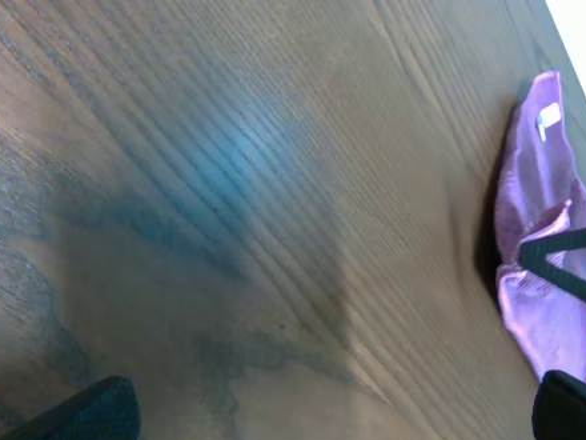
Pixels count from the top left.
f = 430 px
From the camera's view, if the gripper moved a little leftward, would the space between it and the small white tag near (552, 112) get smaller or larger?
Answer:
larger
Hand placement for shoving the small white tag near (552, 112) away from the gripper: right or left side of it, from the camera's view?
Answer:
left
